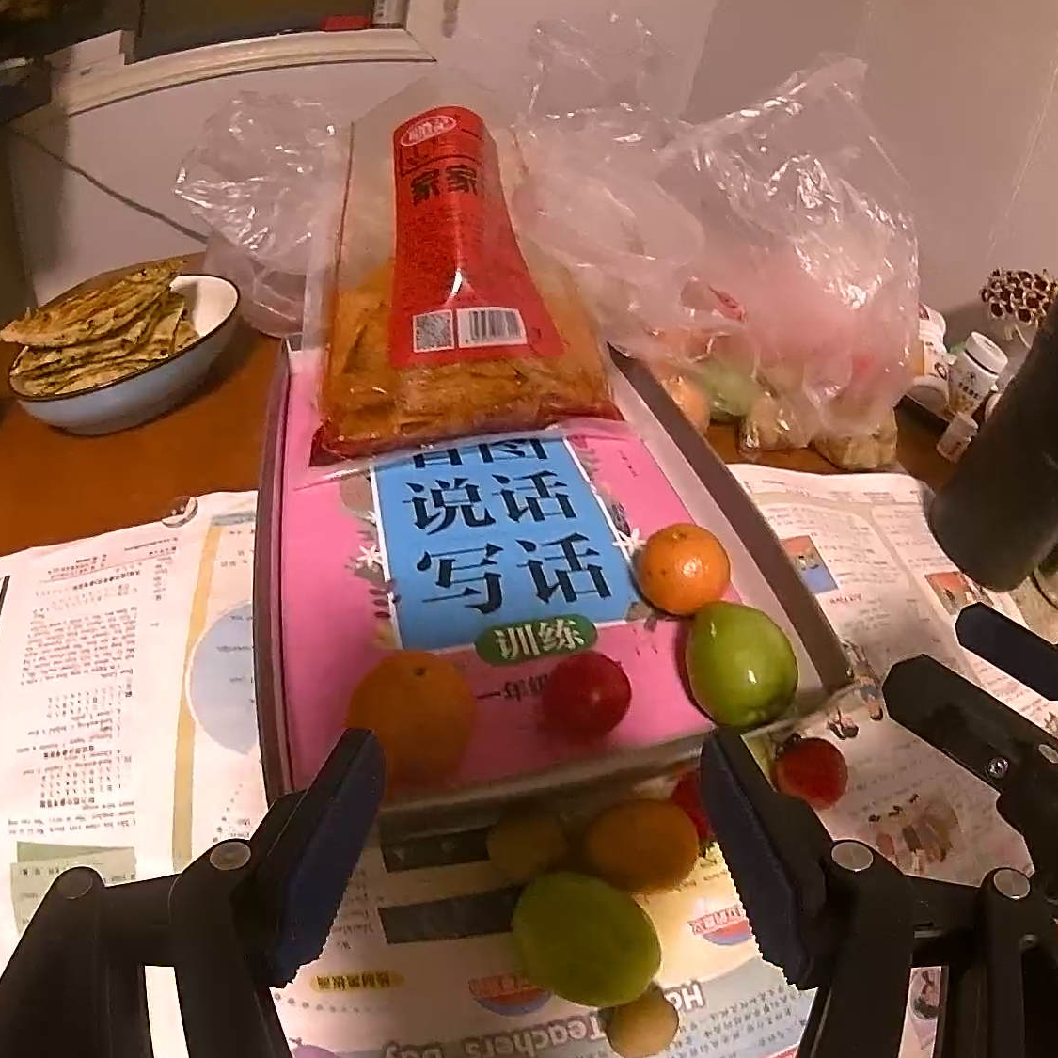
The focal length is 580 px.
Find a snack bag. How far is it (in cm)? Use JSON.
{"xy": [457, 321], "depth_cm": 27.2}
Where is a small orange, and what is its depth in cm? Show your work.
Location: (685, 567)
Endpoints: (640, 591), (723, 546)
Size in the image = sqrt((723 - 640)^2 + (591 - 546)^2) = 94 px
Actual size ≈ 4.1 cm
Distance from the camera = focal length * actual size / size in the image = 580 * 4.1 / 94 = 25.3 cm
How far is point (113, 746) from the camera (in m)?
0.18
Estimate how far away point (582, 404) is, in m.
0.33
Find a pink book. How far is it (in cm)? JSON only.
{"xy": [335, 622], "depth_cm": 22.8}
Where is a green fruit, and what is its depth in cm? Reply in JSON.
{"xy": [741, 666], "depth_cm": 20.6}
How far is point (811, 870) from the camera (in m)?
0.07
